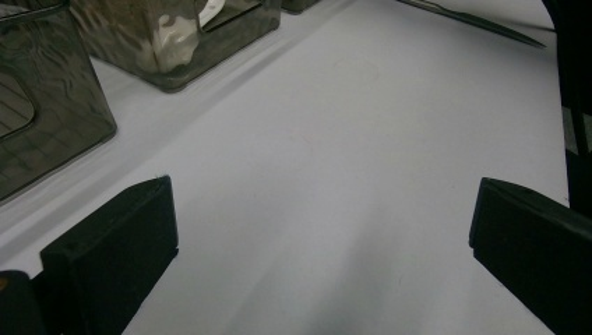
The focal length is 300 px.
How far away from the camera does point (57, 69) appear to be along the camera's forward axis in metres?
0.14

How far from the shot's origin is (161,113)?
20.6 cm

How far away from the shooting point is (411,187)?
187 mm

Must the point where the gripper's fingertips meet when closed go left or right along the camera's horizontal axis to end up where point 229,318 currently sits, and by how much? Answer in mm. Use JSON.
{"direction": "left", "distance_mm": 38}

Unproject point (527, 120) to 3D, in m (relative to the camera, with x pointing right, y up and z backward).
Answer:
(0.188, 0.038, -0.245)

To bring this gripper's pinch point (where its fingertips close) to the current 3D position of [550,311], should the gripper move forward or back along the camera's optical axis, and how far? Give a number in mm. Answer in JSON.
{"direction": "back", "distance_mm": 47}

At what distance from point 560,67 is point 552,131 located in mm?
139

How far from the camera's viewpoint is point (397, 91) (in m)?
0.25

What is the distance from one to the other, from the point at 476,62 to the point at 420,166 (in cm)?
17.8

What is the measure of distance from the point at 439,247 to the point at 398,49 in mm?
215

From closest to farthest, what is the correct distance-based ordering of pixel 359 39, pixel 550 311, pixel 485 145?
pixel 550 311
pixel 485 145
pixel 359 39

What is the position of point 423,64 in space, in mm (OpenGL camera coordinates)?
(122, 98, -288)

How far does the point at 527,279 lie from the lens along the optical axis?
7.2cm

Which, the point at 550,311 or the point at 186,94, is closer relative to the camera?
the point at 550,311

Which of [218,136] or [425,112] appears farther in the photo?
[425,112]

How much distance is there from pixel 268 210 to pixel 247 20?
173 millimetres

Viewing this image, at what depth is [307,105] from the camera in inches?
9.00

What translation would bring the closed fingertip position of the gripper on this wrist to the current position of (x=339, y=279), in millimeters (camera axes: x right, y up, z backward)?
(11, -46, -31)

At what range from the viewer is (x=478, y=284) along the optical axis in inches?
5.92

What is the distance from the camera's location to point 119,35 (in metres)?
0.20

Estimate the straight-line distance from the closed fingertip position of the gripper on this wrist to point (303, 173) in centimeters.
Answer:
7.2

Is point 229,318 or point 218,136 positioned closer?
point 229,318

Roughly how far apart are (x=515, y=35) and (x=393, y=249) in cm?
33.4

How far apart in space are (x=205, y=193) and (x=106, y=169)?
0.06 metres

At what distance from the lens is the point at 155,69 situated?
8.14 inches

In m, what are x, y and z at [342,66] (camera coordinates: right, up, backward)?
(0.042, 0.090, -0.270)

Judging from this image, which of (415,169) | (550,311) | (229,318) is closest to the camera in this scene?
(550,311)
